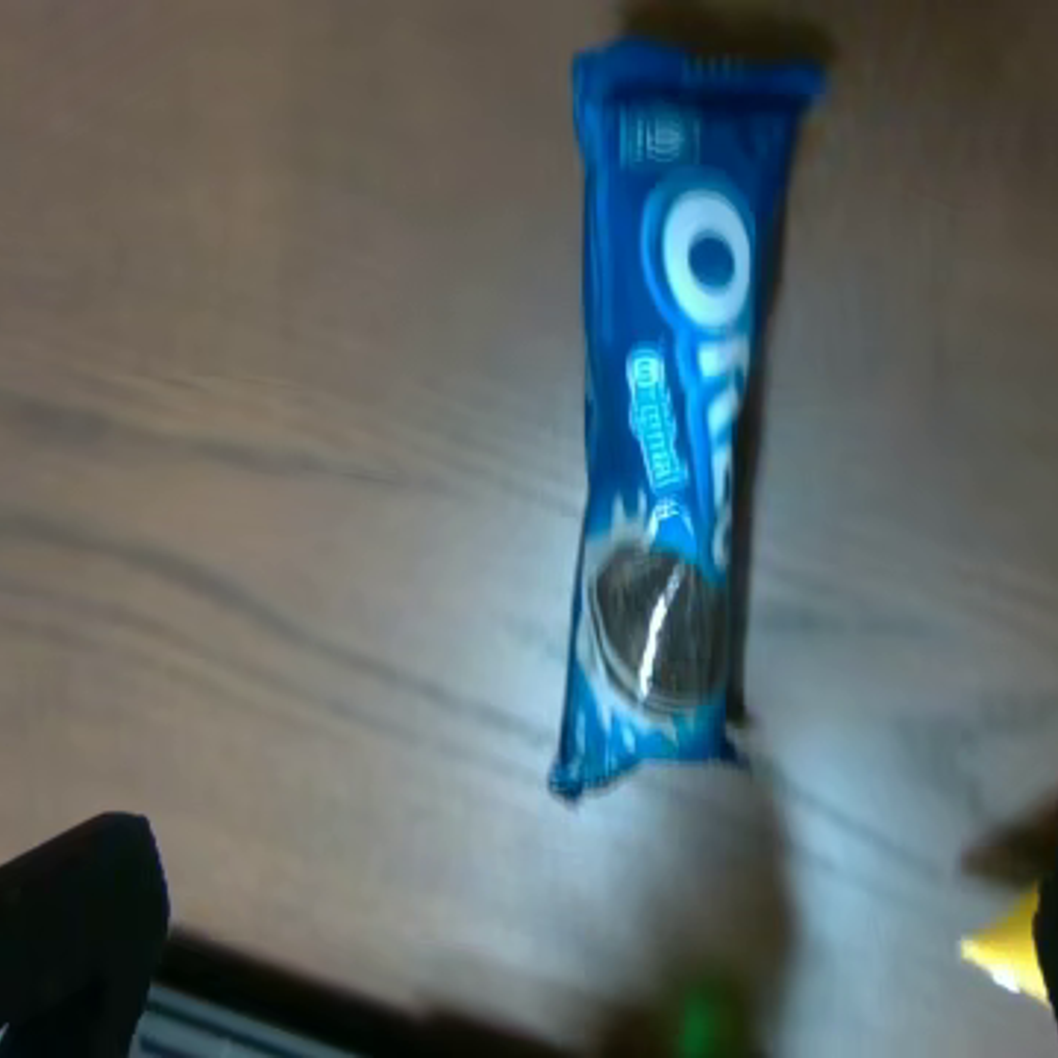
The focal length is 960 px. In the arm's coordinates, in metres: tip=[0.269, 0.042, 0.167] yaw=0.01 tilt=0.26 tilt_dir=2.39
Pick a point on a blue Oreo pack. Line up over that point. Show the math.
Blue Oreo pack: pixel (671, 442)
Where the gripper would land: (695, 517)
Offset right in the picture ≈ -0.006 m
Offset up in the picture ≈ 0.018 m
Picture right, in the arm's axes = (cos(yaw), sin(yaw)) = (cos(0.01), sin(0.01)) = (1.000, 0.010)
Picture up, in the arm's axes = (-sin(yaw), cos(yaw)) = (-0.010, 1.000)
Move = offset right × picture right + offset up × picture up = -0.006 × (1.000, 0.010) + 0.018 × (-0.010, 1.000) = (-0.006, 0.018) m
Target = tip + move = (0.269, 0.042) + (-0.006, 0.018) = (0.263, 0.060) m
Distance to move = √((-0.006)² + 0.018²) = 0.019 m
Already lined up (within 0.02 m)? 0.019 < 0.02, so yes
